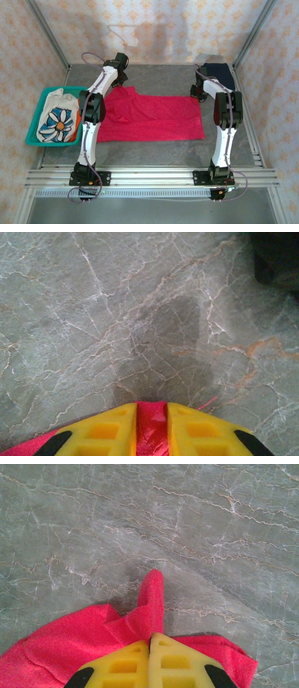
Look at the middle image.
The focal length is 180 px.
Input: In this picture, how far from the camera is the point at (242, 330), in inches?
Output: 3.4 in
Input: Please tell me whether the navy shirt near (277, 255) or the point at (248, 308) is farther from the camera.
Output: The point at (248, 308)
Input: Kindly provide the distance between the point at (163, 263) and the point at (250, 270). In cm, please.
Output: 4.1 cm
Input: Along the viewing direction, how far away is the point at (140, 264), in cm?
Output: 8.8 cm
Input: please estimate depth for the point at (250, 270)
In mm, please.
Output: 84 mm
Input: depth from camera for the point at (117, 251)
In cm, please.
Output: 8.8 cm
